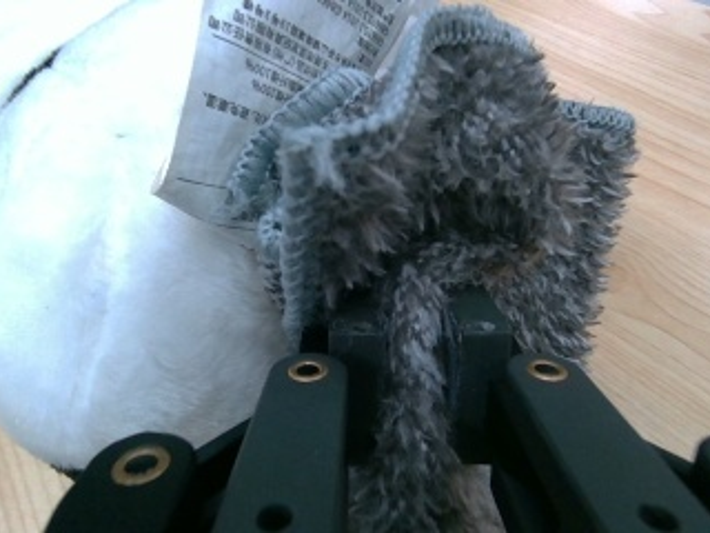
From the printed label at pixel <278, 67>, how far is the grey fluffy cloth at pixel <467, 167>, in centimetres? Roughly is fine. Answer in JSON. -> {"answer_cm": 4}
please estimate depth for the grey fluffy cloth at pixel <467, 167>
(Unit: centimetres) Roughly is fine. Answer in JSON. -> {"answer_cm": 9}
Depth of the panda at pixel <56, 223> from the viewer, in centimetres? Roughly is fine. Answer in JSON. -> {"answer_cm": 11}
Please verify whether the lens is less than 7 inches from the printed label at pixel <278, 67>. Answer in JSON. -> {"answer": true}
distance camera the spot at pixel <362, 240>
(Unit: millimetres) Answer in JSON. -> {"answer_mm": 84}
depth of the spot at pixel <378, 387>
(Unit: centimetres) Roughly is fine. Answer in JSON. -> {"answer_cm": 8}
